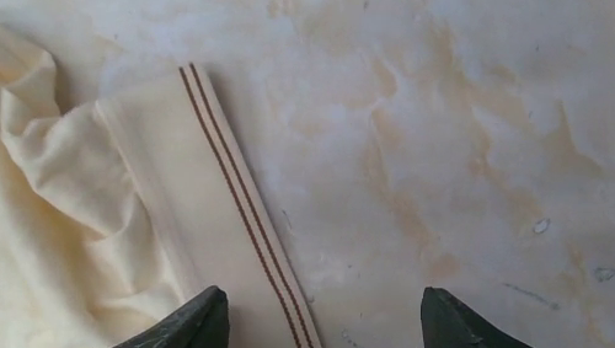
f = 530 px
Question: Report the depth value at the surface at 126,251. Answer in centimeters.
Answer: 16 cm

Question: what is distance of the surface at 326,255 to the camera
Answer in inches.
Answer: 7 in

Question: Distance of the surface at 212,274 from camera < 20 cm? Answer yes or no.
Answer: Yes

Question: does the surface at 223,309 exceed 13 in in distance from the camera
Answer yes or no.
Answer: No

